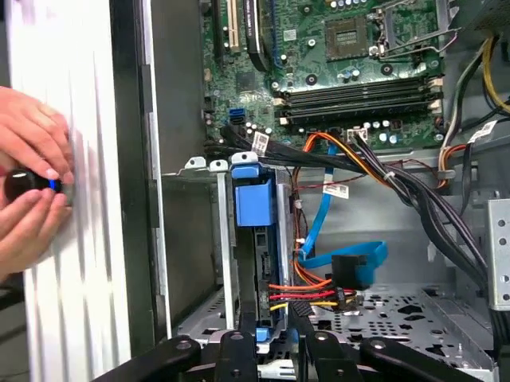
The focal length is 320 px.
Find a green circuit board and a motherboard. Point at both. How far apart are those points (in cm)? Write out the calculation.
Green circuit board: pixel (304, 21), depth ≈ 33.6 cm
Motherboard: pixel (296, 68), depth ≈ 33.8 cm
Gap in the image plane ≈ 5.0 cm
Depth gap = 33.8 - 33.6 = 0.2 cm
Total distance = sqrt(gap in the image plane^2 + depth gap^2) = sqrt(5.0^2 + 0.2^2) = 5.0 cm
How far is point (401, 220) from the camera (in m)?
0.333
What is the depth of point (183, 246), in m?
0.282
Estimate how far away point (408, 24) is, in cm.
31.3
